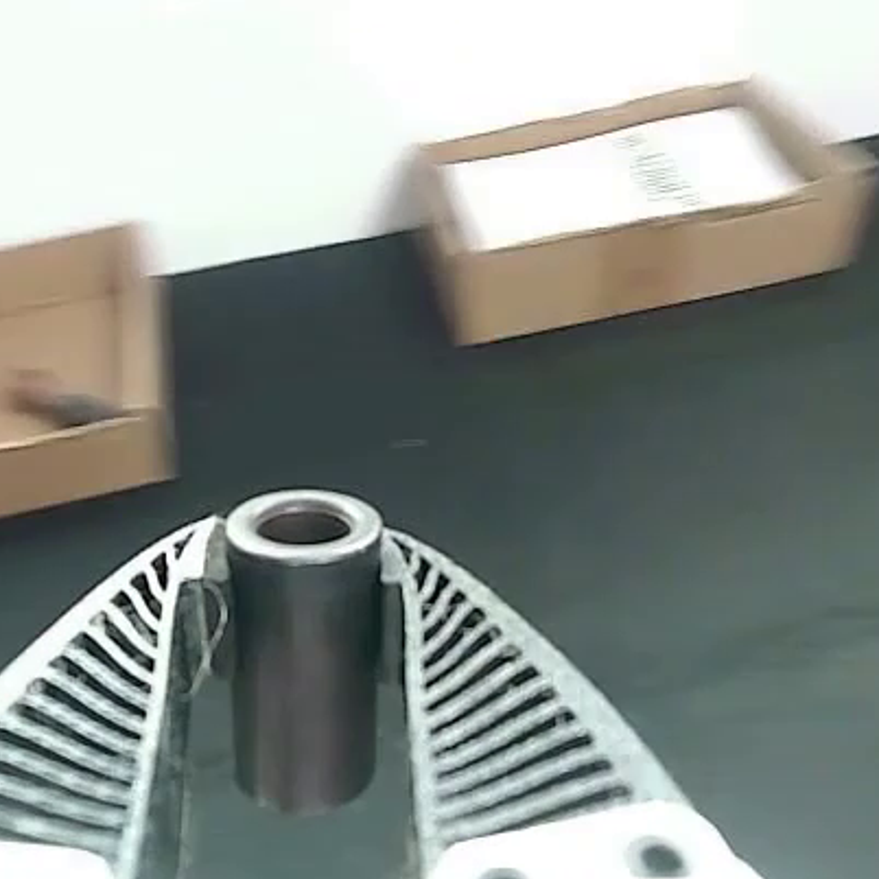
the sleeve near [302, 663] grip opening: 1.9 cm
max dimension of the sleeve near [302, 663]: 4.3 cm
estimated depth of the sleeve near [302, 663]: 12.5 cm
